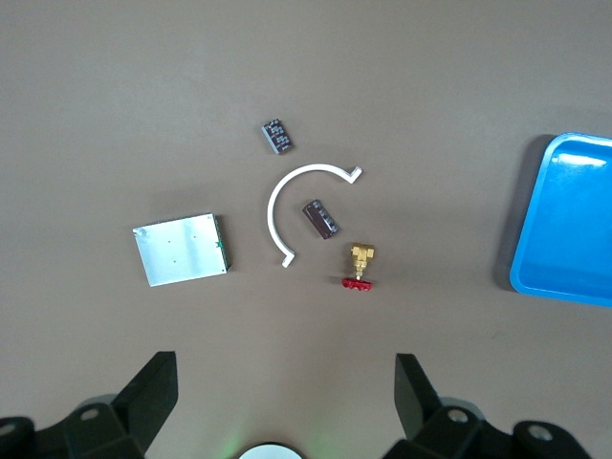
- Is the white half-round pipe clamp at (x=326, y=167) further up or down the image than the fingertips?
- up
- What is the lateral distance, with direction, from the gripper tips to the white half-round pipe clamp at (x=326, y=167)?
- 1.5 in to the right
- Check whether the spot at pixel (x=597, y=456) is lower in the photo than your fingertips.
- yep
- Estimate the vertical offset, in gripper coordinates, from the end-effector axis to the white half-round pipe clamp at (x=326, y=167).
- 5.0 in up
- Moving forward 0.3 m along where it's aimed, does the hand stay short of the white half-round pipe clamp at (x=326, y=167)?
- yep
